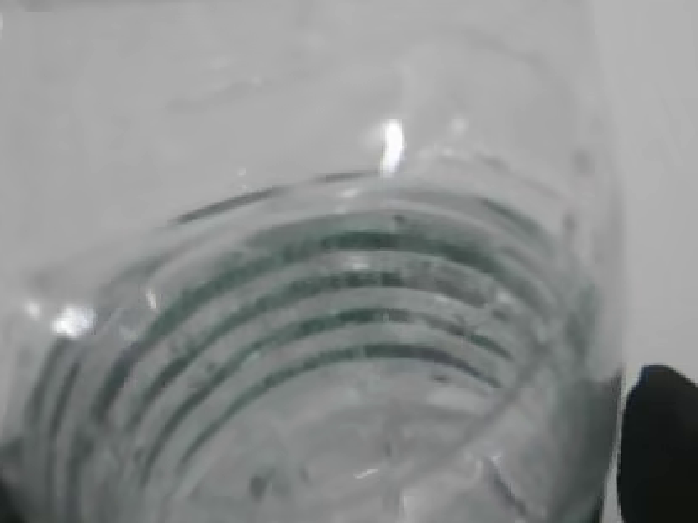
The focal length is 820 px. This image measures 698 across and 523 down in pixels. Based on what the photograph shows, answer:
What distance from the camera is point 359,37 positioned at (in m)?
0.325

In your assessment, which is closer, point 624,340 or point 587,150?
point 624,340

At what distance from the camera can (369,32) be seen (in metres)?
0.327

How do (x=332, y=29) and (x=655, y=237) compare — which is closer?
(x=655, y=237)

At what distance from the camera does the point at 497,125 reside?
276 mm

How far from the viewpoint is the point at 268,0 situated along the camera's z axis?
35.0 cm

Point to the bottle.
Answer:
[298,357]

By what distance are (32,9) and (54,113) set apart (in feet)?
0.253

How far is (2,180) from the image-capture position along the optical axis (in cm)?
29.4

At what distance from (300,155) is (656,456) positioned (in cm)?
19.5

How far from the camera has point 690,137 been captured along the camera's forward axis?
0.249m

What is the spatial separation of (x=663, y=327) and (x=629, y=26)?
0.151 m

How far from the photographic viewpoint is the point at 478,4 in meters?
0.330

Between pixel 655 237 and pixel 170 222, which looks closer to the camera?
pixel 655 237

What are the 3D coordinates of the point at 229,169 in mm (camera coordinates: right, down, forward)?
(-41, -32, 283)

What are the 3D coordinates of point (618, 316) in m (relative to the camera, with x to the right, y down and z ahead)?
(0.067, 0.014, 0.204)

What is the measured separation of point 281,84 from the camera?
1.024 ft

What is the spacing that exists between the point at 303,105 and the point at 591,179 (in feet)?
0.362
